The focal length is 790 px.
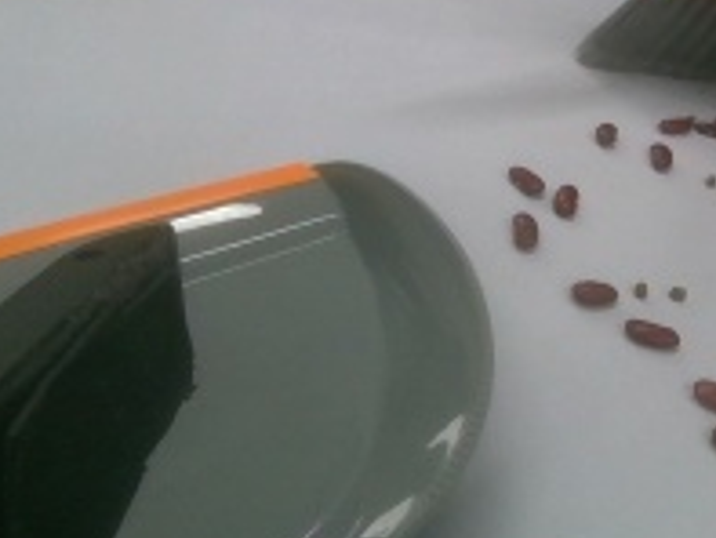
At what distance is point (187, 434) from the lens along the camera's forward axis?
0.190 m

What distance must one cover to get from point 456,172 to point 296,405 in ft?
0.393

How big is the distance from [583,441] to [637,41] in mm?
263

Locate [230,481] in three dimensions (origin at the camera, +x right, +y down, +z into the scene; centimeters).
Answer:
(-2.7, 4.7, 18.3)

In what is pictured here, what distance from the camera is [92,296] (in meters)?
0.079

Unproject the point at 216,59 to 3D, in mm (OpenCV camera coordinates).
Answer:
(-57, -87, 329)

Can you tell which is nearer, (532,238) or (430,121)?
(532,238)

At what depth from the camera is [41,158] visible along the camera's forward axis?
269mm

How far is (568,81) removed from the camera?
0.348m

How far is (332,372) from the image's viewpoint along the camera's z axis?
0.208 m

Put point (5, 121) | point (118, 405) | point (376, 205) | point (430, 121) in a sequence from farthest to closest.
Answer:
point (430, 121) > point (5, 121) > point (376, 205) > point (118, 405)

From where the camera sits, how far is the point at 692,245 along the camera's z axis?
0.869 feet

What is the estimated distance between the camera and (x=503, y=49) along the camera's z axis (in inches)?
14.40

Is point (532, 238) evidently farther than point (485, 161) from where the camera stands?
No

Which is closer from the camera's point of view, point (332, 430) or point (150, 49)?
point (332, 430)

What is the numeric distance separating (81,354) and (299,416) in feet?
0.420

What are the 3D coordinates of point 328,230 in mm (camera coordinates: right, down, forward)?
(-8, -12, 247)

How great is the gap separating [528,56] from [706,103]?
0.283 feet

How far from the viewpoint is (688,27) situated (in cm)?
40.5

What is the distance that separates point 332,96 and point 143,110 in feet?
0.236

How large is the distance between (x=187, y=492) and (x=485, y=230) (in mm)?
128

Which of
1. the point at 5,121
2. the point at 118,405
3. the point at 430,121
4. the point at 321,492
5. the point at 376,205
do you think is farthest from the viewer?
the point at 430,121

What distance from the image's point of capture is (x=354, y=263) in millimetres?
238
